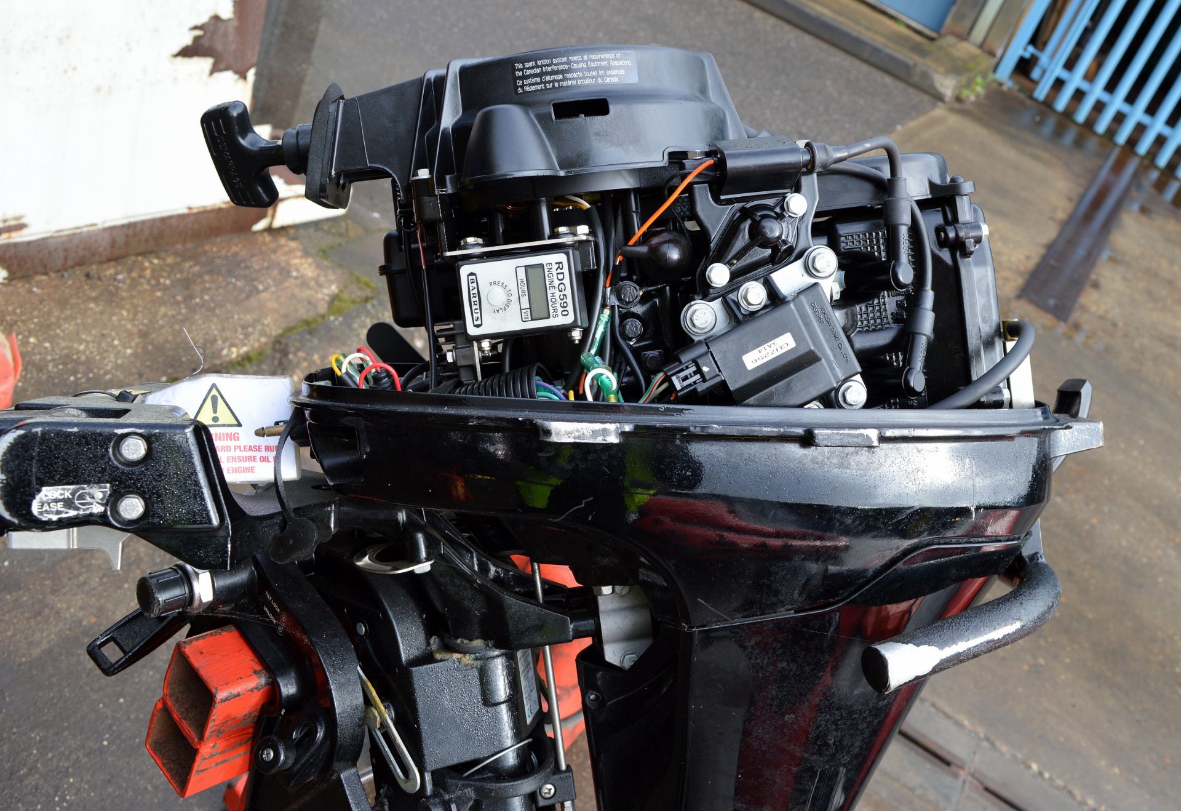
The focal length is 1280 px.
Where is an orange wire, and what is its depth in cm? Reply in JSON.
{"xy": [660, 210], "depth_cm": 85.7}
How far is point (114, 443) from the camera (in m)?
0.732
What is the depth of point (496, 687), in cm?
94.4
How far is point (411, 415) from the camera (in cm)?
76.8
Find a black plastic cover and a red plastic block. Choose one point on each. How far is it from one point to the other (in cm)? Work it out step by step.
Black plastic cover: pixel (527, 123), depth ≈ 85.1 cm
Red plastic block: pixel (208, 711), depth ≈ 91.5 cm
Difference in the image plane ≈ 46.8 cm
Depth difference = 91.5 - 85.1 = 6.4 cm
Straight-line distance = √(difference in the image plane² + depth difference²) = √(46.8² + 6.4²) = 47.2 cm
